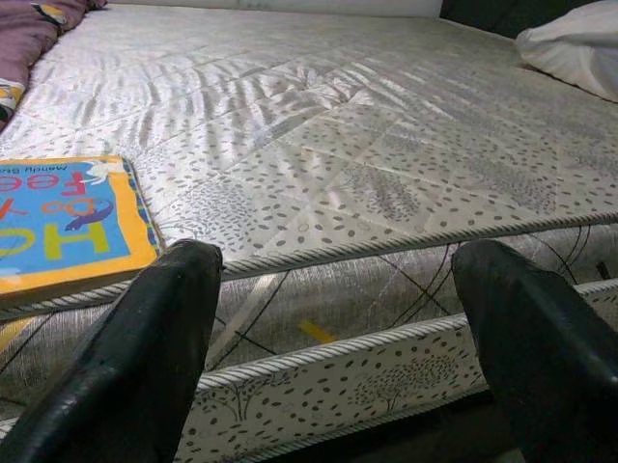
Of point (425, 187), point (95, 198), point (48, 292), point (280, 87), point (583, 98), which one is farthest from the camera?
point (583, 98)

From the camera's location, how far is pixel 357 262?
28.6 cm

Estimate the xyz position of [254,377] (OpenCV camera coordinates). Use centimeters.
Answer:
(-3.7, 10.2, 26.6)

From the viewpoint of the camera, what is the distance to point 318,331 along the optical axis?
0.278m

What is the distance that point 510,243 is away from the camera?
32.6 cm

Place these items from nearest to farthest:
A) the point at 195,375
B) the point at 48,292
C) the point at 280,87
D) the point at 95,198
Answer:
1. the point at 195,375
2. the point at 48,292
3. the point at 95,198
4. the point at 280,87

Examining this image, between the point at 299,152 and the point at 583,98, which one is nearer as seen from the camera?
the point at 299,152

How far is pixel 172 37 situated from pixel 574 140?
796mm

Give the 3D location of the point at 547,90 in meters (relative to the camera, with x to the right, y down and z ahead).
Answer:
(0.452, -0.261, 0.745)

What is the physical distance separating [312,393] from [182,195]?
193 mm

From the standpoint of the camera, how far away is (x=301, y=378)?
28.7 centimetres

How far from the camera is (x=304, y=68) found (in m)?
0.715

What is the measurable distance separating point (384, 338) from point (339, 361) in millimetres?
38

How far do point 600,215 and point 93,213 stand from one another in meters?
0.430

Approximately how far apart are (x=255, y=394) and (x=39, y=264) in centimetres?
16.4

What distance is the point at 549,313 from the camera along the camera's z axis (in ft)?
0.216

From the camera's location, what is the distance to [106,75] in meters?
0.596

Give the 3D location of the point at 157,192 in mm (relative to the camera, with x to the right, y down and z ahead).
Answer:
(-130, -30, 337)

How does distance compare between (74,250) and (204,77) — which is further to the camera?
(204,77)

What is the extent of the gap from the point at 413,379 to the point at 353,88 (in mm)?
468

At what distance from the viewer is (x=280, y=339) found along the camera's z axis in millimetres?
269

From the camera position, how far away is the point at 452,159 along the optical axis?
435 millimetres

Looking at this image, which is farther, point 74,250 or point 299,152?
point 299,152
